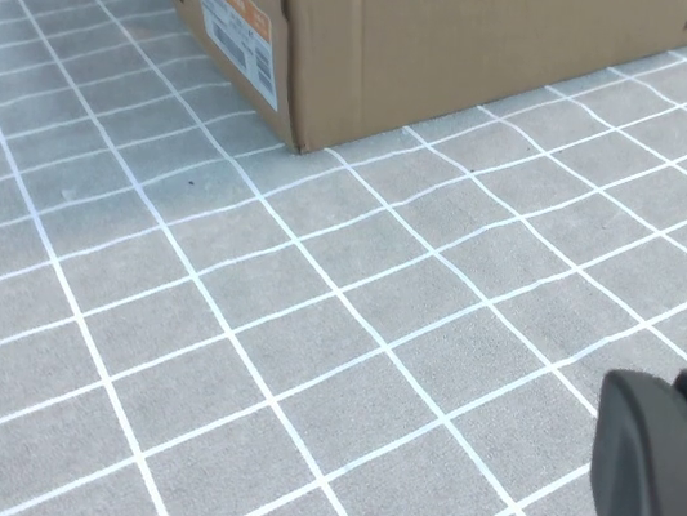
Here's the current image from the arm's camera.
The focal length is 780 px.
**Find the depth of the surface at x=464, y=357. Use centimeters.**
About 29.3 cm.

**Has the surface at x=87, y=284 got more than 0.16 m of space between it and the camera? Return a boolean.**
true

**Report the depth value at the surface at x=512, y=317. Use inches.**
Estimated at 12.1 in.

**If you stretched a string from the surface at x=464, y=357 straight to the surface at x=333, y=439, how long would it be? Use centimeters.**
About 6.1 cm apart.

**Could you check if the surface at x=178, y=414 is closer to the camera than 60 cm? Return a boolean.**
true

